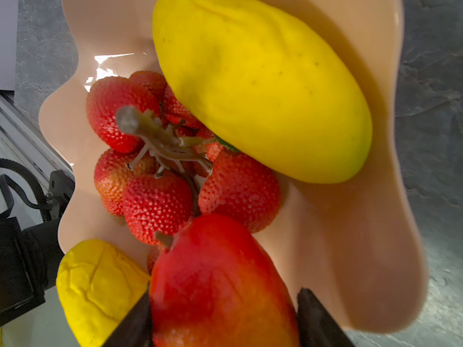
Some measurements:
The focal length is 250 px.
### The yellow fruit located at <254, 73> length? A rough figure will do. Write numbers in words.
eleven centimetres

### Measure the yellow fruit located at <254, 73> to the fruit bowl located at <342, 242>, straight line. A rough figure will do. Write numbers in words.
eight centimetres

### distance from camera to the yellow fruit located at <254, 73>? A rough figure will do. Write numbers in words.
eight centimetres

